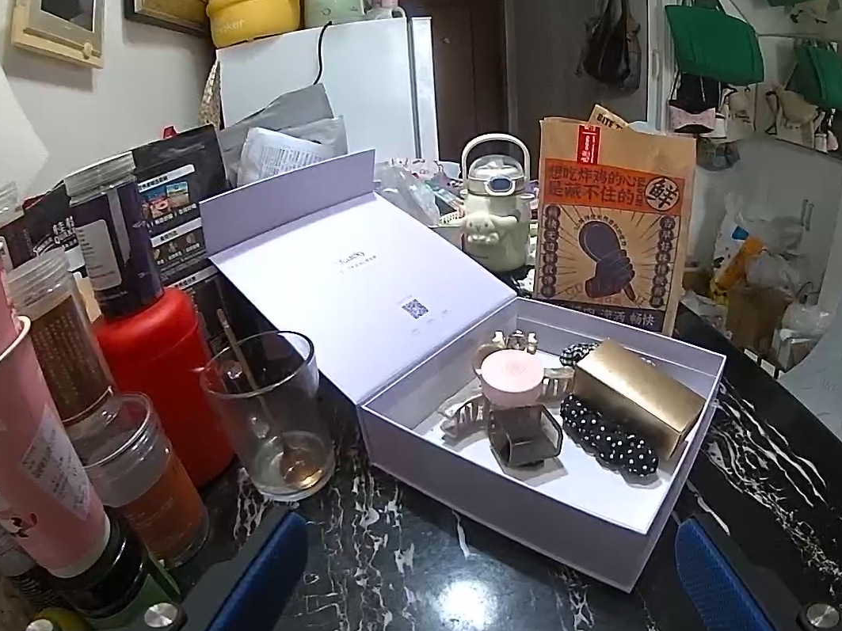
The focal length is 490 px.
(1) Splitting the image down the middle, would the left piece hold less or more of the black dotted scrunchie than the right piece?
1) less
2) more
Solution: 1
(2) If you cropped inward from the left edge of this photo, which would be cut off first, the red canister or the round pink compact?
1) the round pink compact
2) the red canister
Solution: 2
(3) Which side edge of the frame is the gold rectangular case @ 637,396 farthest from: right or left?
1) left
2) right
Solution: 1
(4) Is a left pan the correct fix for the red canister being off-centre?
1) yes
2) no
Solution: 1
